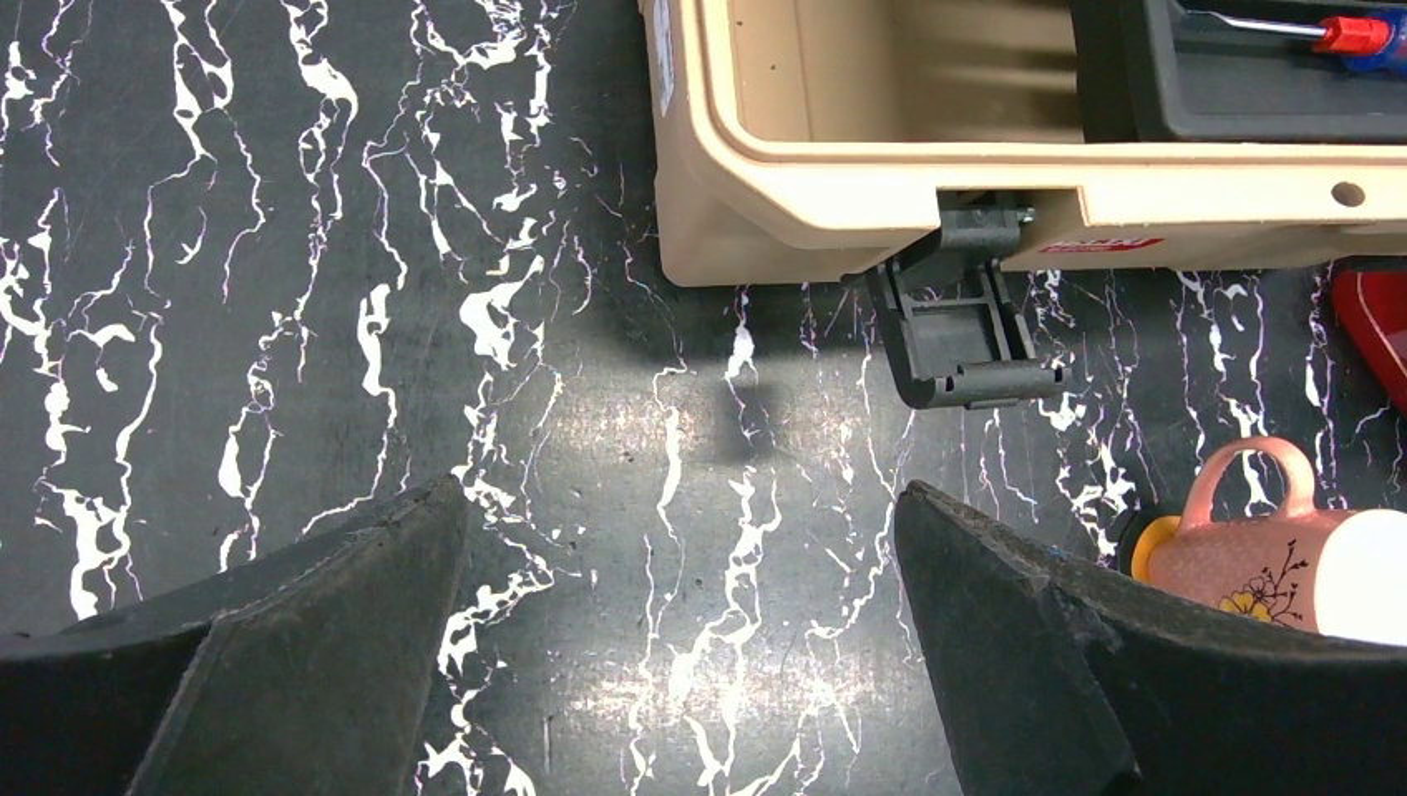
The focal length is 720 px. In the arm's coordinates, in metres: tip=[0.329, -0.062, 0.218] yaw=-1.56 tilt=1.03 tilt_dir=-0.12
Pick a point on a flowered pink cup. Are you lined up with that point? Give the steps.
Flowered pink cup: at (1296, 567)
Going straight down, the gripper lands at: (594, 500)
Offset right in the picture ≈ 0.294 m
Offset up in the picture ≈ -0.030 m
Picture right, in the arm's axes = (cos(yaw), sin(yaw)) = (cos(-1.56), sin(-1.56)) = (0.011, -1.000)
Picture up, in the arm's axes = (-sin(yaw), cos(yaw)) = (1.000, 0.011)
Move = offset right × picture right + offset up × picture up = 0.294 × (0.011, -1.000) + (-0.030) × (1.000, 0.011) = (-0.027, -0.294) m
Target = tip + move = (0.329, -0.062) + (-0.027, -0.294) = (0.302, -0.356) m
Distance to move = √((-0.027)² + (-0.294)²) = 0.295 m
Lined up (within 0.02 m)? 0.295 ≥ 0.02, so no
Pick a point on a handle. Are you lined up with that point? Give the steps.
Handle: at (1296, 504)
Going straight down, the gripper lands at: (594, 500)
Offset right in the picture ≈ 0.312 m
Offset up in the picture ≈ -0.003 m
Picture right, in the arm's axes = (cos(yaw), sin(yaw)) = (cos(-1.56), sin(-1.56)) = (0.011, -1.000)
Picture up, in the arm's axes = (-sin(yaw), cos(yaw)) = (1.000, 0.011)
Move = offset right × picture right + offset up × picture up = 0.312 × (0.011, -1.000) + (-0.003) × (1.000, 0.011) = (0.000, -0.312) m
Target = tip + move = (0.329, -0.062) + (0.000, -0.312) = (0.329, -0.374) m
Distance to move = √(0.000² + (-0.312)²) = 0.312 m
Lined up (within 0.02 m)? 0.312 ≥ 0.02, so no
